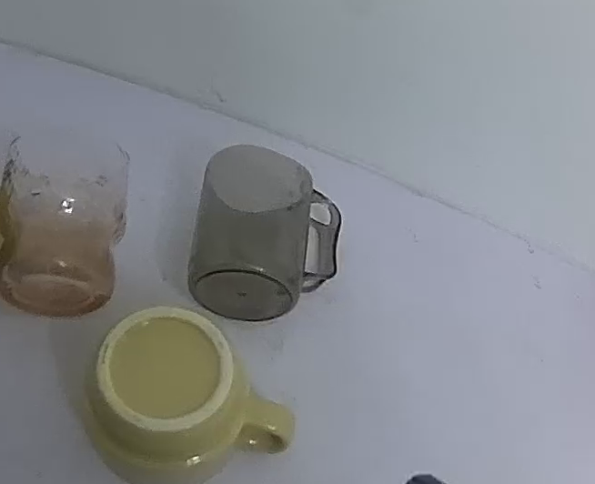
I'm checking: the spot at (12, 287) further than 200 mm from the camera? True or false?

True.

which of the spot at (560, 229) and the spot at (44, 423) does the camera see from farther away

The spot at (560, 229).

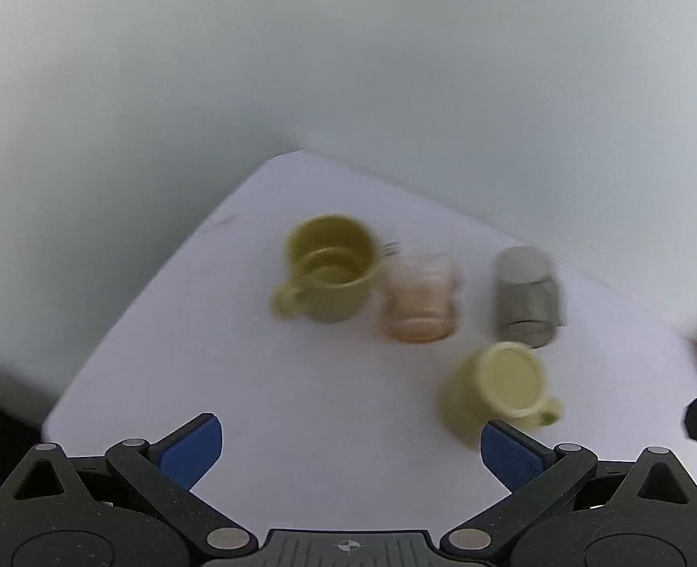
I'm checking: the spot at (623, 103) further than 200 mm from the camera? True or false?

True.

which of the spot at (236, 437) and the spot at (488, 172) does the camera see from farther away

The spot at (488, 172).

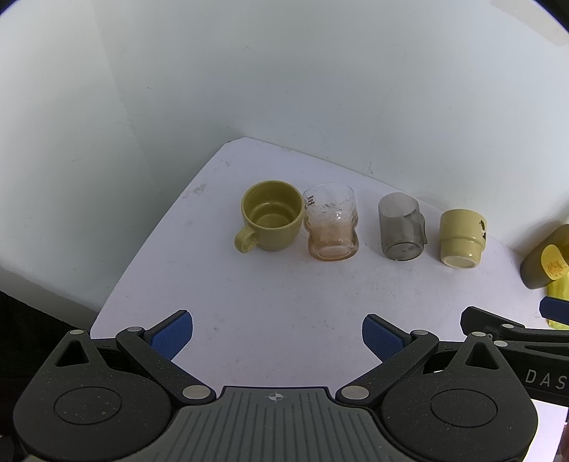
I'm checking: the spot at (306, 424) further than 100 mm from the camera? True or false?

False.

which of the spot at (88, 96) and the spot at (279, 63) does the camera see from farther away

The spot at (88, 96).

